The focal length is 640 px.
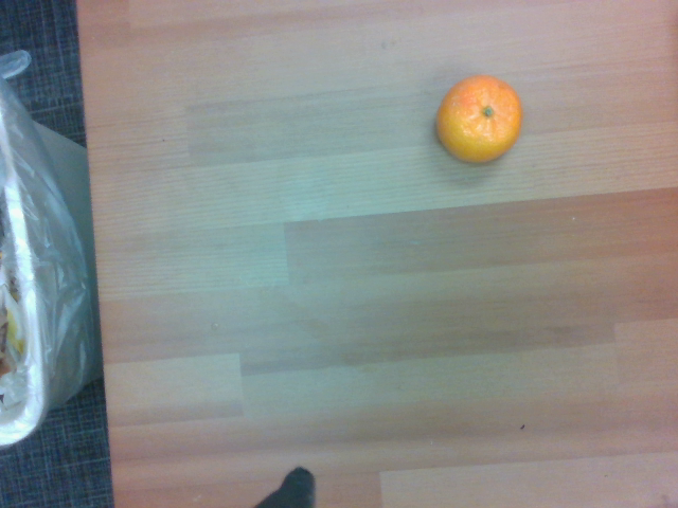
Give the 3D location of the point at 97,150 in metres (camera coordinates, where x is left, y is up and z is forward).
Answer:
(0.173, 0.069, 0.462)

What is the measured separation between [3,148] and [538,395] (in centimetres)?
42.6

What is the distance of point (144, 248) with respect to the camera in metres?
0.457

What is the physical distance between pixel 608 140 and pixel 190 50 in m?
0.301

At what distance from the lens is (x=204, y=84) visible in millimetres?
461

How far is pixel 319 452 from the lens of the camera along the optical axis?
1.464 ft

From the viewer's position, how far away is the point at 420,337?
0.448m

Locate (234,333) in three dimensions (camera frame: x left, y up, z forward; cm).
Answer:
(7.4, -6.1, 45.2)

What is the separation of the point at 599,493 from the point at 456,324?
147 millimetres

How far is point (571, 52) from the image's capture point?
0.451m

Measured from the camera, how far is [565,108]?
45.0 centimetres

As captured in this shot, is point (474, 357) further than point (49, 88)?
No

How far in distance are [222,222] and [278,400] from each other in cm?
13.1

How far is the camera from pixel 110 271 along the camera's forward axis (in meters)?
0.457

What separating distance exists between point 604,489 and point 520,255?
16.7 centimetres

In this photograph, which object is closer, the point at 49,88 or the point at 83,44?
the point at 83,44

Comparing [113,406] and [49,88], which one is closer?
[113,406]

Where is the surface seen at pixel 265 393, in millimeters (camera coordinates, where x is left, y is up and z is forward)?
(52, -102, 450)

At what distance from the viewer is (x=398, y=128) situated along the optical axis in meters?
0.454

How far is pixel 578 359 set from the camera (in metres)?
0.443

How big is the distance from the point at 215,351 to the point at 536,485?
9.36 inches
